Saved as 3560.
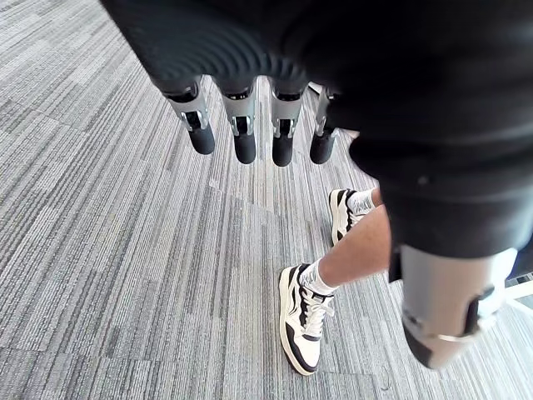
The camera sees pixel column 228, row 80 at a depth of 75 millimeters.
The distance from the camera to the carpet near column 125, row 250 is 531 millimeters.
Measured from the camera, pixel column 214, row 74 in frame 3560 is 68 millimeters away.
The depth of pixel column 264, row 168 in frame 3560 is 1001 millimeters.
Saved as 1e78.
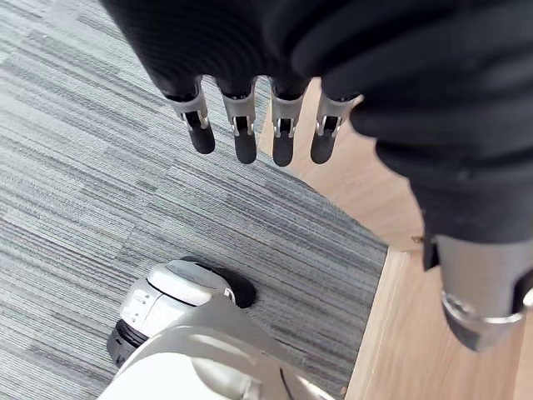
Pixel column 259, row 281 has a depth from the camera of 594 millimeters.
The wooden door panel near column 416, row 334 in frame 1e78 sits 578 millimeters from the camera.
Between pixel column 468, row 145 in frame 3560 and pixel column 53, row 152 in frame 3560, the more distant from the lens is pixel column 53, row 152 in frame 3560.
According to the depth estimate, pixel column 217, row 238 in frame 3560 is 688 millimeters from the camera.
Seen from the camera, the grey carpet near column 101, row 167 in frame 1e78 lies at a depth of 584 millimeters.
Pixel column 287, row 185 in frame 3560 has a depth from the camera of 1038 millimeters.
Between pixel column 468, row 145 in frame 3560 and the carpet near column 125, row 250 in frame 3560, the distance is 608 millimeters.
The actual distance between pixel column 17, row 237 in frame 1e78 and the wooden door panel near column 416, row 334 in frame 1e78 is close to 893 millimeters.
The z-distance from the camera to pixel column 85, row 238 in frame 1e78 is 546 millimeters.
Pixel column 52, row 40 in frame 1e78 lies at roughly 625 millimeters from the camera.
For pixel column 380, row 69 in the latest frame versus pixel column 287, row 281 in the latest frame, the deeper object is pixel column 287, row 281 in the latest frame.
